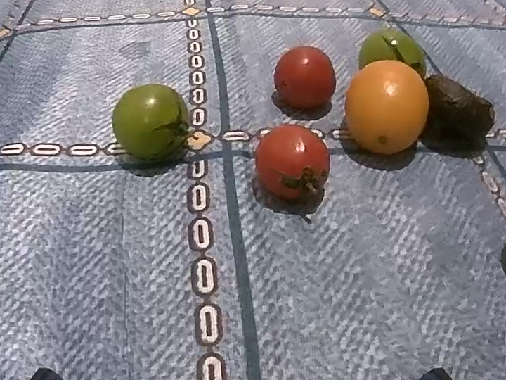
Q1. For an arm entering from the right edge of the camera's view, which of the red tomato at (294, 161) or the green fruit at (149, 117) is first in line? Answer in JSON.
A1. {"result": "the red tomato"}

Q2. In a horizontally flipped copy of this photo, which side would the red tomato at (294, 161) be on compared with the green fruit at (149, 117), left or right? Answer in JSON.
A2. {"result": "left"}

